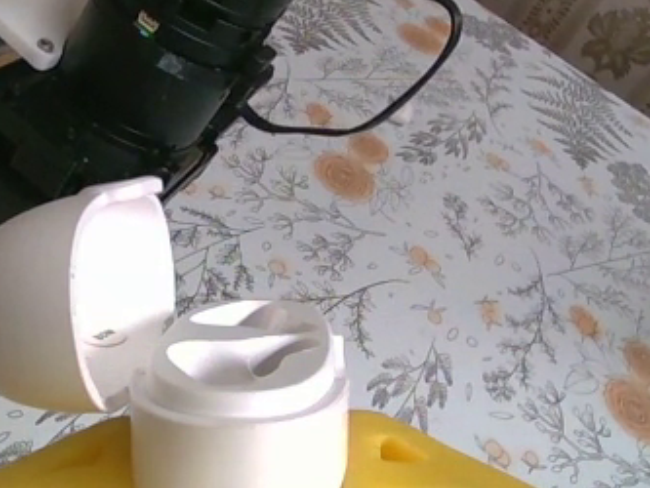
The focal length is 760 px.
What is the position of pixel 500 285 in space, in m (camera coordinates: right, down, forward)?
(0.100, 0.023, 0.459)

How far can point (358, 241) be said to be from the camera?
1.417 ft

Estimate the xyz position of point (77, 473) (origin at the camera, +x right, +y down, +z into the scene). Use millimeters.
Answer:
(-24, 22, 74)

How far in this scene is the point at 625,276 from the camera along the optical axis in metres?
0.519

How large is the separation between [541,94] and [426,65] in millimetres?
110

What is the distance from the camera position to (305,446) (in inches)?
2.68

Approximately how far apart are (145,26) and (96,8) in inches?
0.83

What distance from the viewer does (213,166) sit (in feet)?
1.380

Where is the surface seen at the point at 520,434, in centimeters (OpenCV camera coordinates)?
(9.3, 9.1, 39.1)

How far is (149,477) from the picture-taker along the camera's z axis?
0.069 m

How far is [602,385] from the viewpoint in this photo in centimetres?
44.0

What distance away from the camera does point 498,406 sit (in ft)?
1.299

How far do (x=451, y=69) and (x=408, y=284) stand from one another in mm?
255

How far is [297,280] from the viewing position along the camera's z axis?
15.44 inches

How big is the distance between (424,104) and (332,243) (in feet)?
0.608

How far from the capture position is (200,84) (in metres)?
0.234

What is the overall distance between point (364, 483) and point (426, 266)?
1.219 feet

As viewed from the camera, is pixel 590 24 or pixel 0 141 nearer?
pixel 0 141

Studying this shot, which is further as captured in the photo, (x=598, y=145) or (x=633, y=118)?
(x=633, y=118)

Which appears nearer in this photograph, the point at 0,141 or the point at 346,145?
the point at 0,141

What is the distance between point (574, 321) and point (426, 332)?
109 millimetres

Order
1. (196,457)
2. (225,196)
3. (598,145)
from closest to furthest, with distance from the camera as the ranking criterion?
(196,457) < (225,196) < (598,145)

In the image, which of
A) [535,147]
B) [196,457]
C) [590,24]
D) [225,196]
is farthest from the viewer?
[590,24]
